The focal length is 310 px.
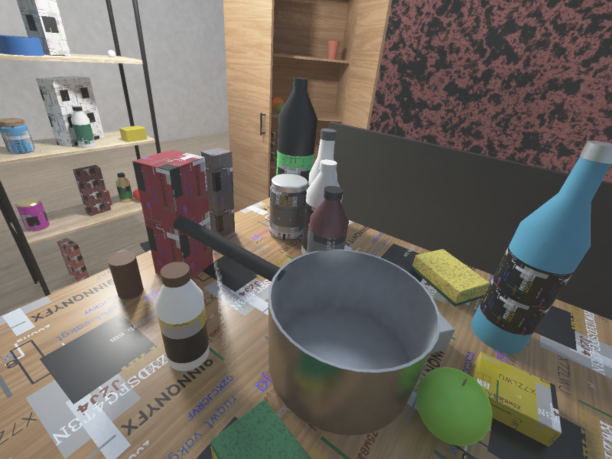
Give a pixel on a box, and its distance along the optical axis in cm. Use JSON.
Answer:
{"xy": [220, 190], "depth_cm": 61.0}

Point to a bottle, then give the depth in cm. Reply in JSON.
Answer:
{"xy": [297, 132], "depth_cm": 66.7}

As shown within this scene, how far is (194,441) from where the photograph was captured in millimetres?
322

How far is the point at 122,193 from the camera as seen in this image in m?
1.414

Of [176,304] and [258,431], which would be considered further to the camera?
[176,304]

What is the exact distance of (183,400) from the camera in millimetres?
357

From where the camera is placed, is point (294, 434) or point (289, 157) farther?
point (289, 157)

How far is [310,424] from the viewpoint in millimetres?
345

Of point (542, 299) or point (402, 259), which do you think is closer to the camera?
point (542, 299)

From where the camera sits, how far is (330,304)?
1.634ft

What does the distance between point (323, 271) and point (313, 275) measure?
0.018m

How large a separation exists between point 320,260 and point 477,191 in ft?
1.939

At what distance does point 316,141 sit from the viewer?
2.206 meters

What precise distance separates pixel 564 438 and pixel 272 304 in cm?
37.4

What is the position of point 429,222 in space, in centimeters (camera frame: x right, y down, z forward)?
(37.3, -2.0, 92.8)

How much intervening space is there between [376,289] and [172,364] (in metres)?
0.295

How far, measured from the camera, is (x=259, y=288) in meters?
0.535

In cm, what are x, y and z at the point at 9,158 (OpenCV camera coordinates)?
(-96.6, -23.0, 100.0)

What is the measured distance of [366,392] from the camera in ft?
0.973
